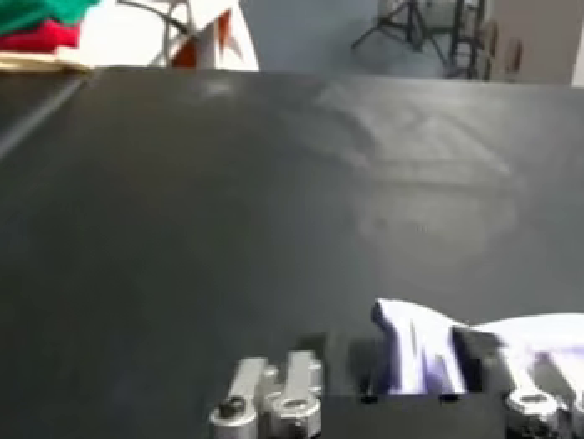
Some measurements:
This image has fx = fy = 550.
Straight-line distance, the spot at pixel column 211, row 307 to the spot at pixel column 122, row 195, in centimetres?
12.3 cm
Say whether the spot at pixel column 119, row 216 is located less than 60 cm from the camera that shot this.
yes
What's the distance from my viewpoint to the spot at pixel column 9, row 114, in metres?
The spot at pixel column 9, row 114 sits about 0.465 m away.
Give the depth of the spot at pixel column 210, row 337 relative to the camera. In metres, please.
Somewhere near 0.260 m.
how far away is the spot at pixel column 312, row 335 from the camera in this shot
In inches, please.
10.1 in.
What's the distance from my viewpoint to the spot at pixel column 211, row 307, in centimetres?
Around 27.7 cm.
